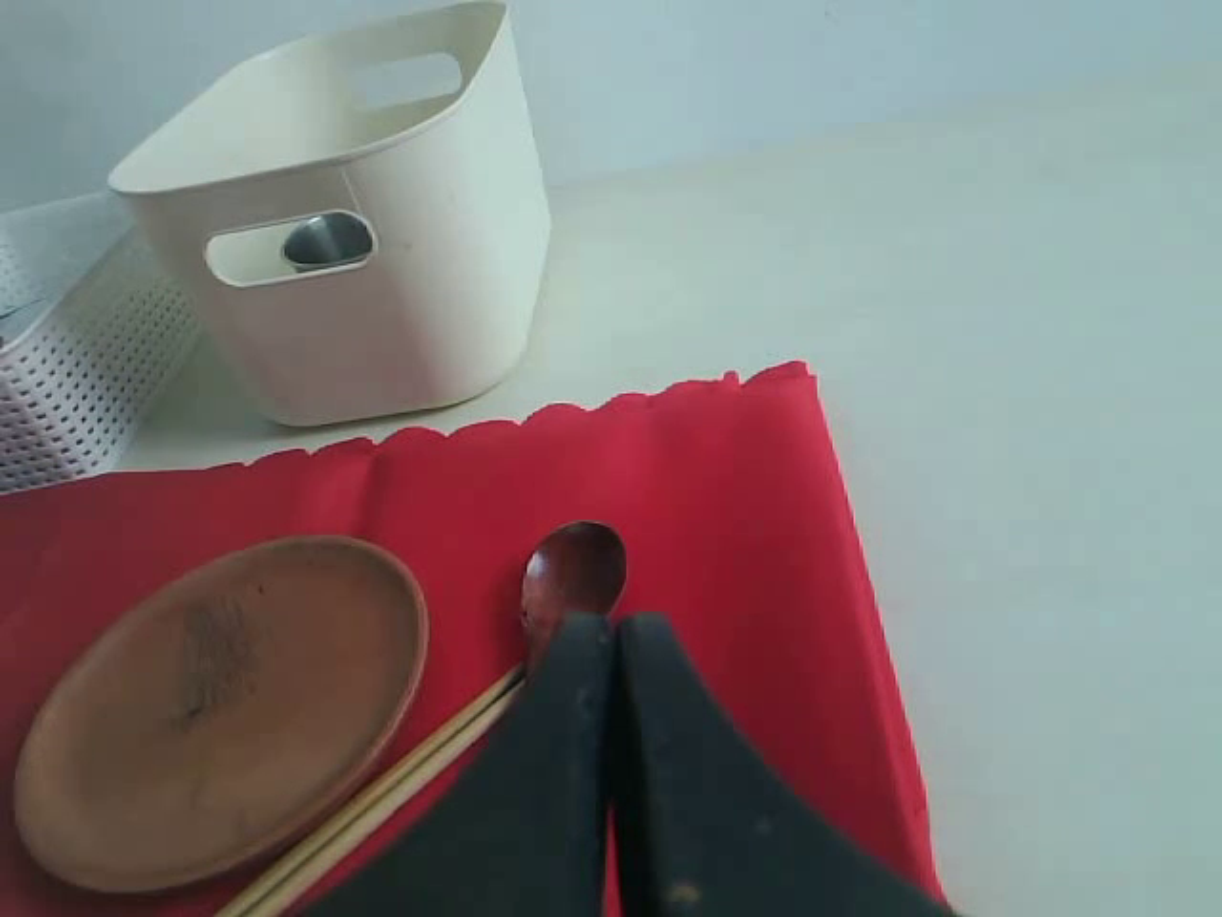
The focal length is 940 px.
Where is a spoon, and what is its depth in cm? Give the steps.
Location: (575, 574)
Opposite edges: (522, 615), (622, 541)
Apparent size = √((622 − 522)² + (615 − 541)²) = 124 px
True size ≈ 4.6 cm
Distance from the camera = focal length × true size / apparent size = 940 × 4.6 / 124 = 34.9 cm
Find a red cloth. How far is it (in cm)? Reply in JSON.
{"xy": [715, 476], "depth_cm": 38.9}
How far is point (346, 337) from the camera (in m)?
0.460
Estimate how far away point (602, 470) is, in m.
0.410
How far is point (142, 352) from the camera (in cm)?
55.7
